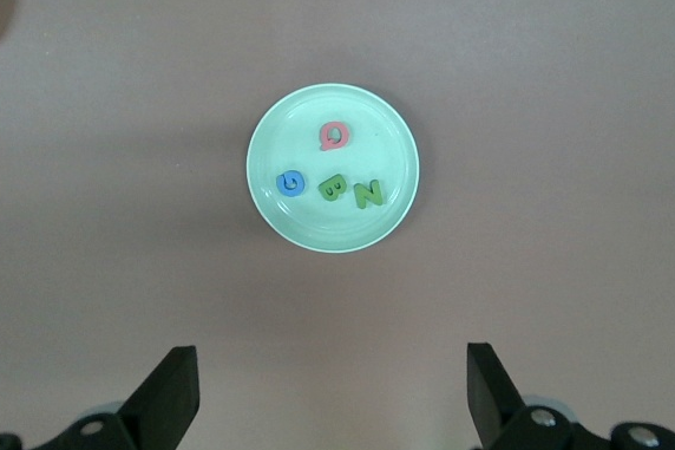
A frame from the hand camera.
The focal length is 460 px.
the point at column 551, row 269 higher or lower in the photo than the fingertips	higher
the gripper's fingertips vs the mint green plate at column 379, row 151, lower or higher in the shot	lower
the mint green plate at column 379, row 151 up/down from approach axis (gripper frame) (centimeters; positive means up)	6
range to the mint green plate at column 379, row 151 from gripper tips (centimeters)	39
